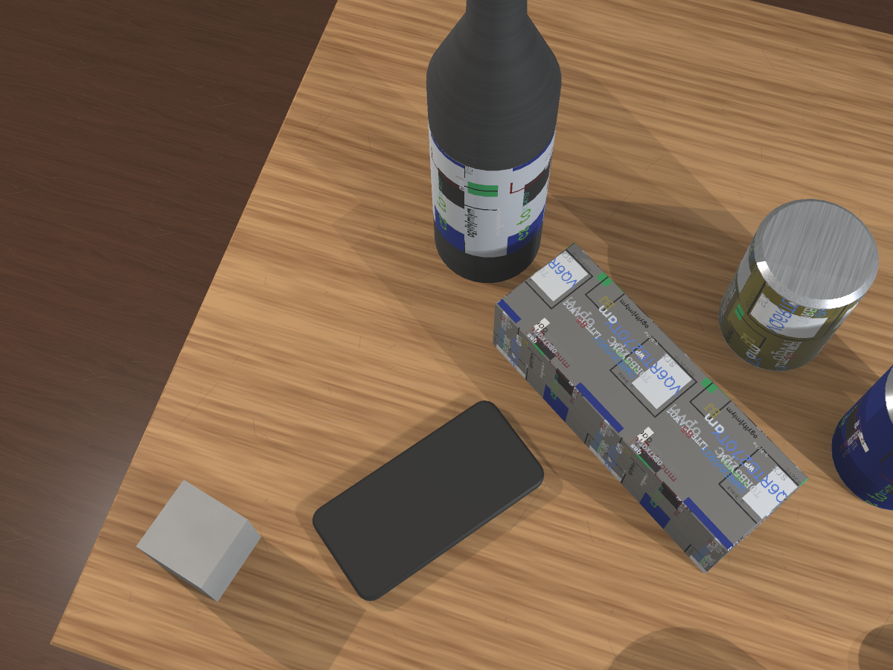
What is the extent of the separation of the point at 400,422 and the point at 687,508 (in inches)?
7.85

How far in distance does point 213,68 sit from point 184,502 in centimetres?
106.5

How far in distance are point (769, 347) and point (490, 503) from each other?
0.676ft

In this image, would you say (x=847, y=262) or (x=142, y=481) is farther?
(x=142, y=481)

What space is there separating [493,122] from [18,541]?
984 millimetres

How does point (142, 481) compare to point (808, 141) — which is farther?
point (808, 141)

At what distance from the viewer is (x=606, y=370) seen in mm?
683

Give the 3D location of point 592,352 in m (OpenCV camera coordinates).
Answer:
(0.090, 0.011, 0.688)

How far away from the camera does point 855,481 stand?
2.305ft

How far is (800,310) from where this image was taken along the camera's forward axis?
662mm

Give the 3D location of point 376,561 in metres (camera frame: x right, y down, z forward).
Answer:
(-0.044, 0.142, 0.699)

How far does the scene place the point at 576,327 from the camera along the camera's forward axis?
69.5 cm

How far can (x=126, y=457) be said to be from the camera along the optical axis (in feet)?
4.534

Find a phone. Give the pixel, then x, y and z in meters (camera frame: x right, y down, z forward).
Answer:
[427,499], at (-0.012, 0.105, 0.714)

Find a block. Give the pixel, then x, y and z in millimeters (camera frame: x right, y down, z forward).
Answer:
(199,540), at (-147, 123, 666)

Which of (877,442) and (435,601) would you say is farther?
(435,601)

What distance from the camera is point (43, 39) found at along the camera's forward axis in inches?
64.23

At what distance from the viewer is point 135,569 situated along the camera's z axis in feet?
2.322

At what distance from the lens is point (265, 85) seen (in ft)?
5.231
